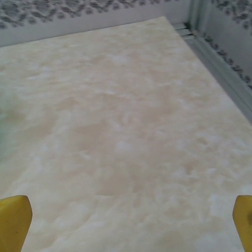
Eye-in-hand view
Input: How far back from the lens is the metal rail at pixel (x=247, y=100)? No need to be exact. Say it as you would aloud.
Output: three hundred forty-five millimetres
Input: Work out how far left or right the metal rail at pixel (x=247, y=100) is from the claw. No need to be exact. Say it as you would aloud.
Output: right: one hundred ninety-five millimetres
